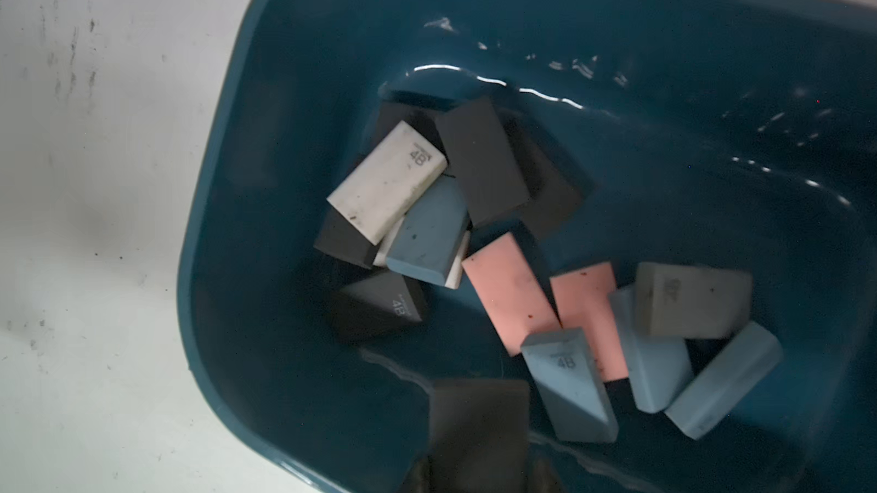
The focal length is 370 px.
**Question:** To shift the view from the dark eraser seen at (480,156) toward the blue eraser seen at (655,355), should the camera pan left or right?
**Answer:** right

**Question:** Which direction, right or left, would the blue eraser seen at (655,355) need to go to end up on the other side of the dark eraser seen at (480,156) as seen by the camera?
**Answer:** left

